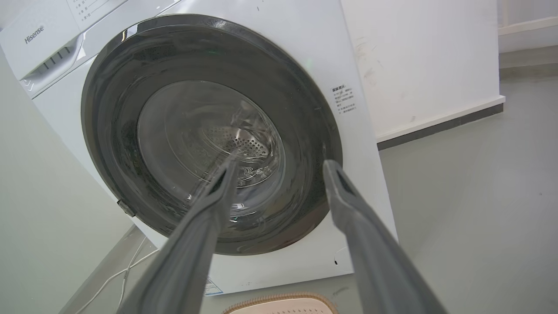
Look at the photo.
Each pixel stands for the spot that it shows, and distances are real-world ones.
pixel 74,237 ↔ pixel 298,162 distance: 51.7 inches
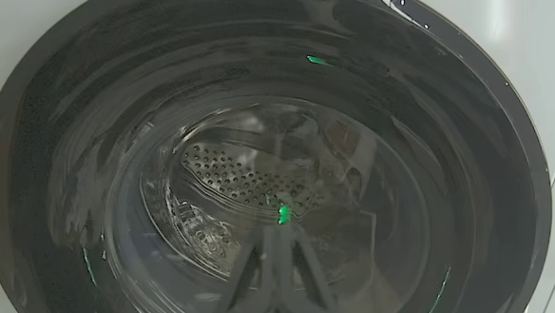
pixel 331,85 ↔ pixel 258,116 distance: 4.0 inches
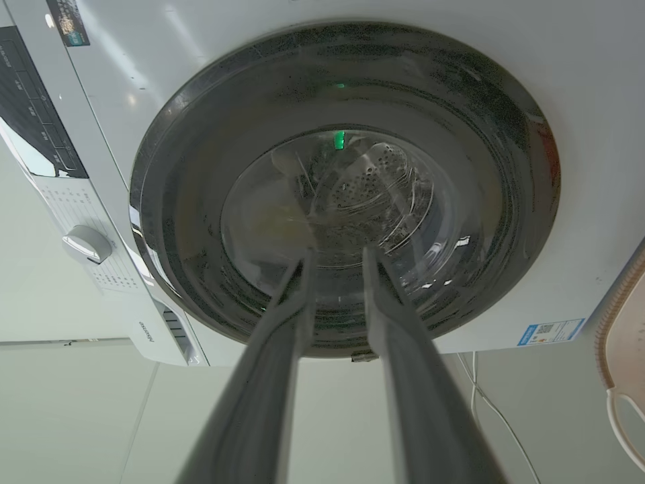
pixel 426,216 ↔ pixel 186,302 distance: 13.6 inches
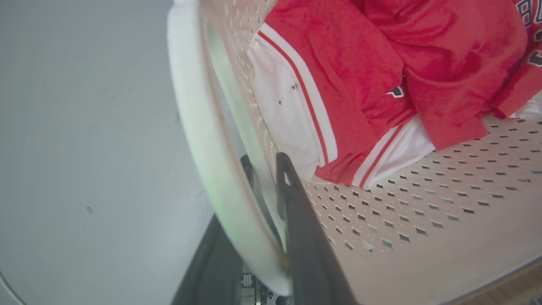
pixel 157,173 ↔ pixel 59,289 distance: 11.3 inches
